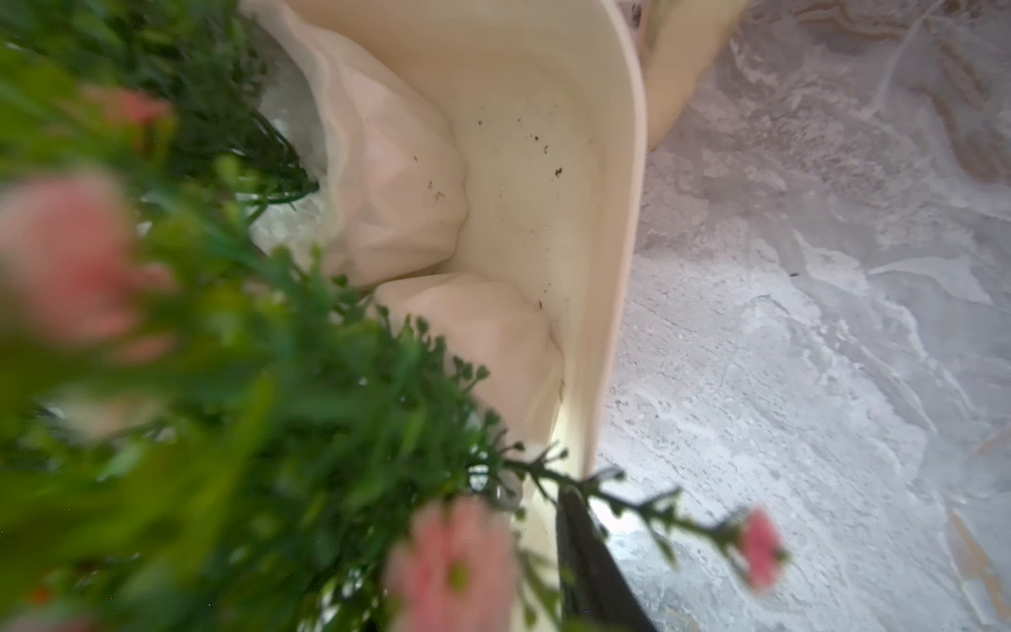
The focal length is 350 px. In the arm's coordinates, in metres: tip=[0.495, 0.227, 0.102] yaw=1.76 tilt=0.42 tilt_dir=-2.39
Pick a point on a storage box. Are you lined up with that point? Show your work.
Storage box: pixel (547, 137)
Going straight down, the gripper lands at: (546, 403)
Error right in the picture: about -0.001 m
Error up in the picture: about 0.113 m
Picture right, in the arm's axes = (cos(yaw), sin(yaw)) = (cos(1.76), sin(1.76)) = (-0.188, 0.982)
Picture up, in the arm's axes = (-sin(yaw), cos(yaw)) = (-0.982, -0.188)
Move = error right * picture right + error up * picture up = -0.001 * (-0.188, 0.982) + 0.113 * (-0.982, -0.188) = (-0.111, -0.022) m
Goal = tip + move = (0.495, 0.227) + (-0.111, -0.022) = (0.384, 0.205) m
Length of the move = sqrt((-0.111)^2 + (-0.022)^2) = 0.113 m
Lined up (within 0.02 m)? 0.113 >= 0.02, so no
